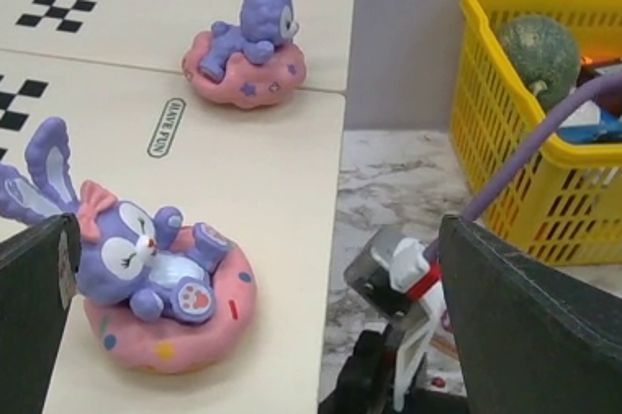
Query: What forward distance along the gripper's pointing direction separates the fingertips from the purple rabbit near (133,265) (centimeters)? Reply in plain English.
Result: The gripper's remaining advance to be level with the purple rabbit near (133,265) is 3 centimetres.
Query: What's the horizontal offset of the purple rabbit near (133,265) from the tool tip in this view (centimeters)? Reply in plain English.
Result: Measured left/right from the fingertips, the purple rabbit near (133,265) sits 4 centimetres to the left.
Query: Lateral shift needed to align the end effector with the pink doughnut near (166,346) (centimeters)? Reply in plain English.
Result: With respect to the gripper tips, the lateral displacement of the pink doughnut near (166,346) is 3 centimetres to the left.
